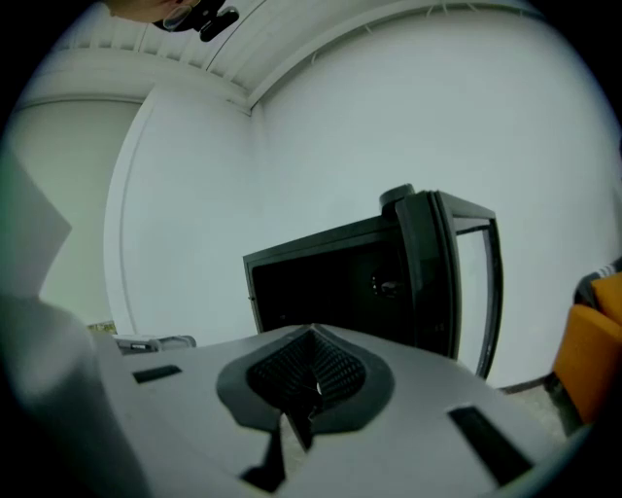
What is the distance between the camera and the surface at (387,201)?
[A] 11.6 cm
[B] 24.6 cm
A
Say the depth of the surface at (316,226).
[A] 147.1 cm
[B] 72.8 cm
[C] 297.0 cm
B
how far away is the surface at (235,239) from the camera in this shot
[A] 153.4 cm
[B] 78.3 cm
B
Kindly provide the distance between the surface at (387,201) and the surface at (316,226).
[A] 7.7 cm
[B] 15.5 cm
[C] 30.9 cm
[D] 61.9 cm
D
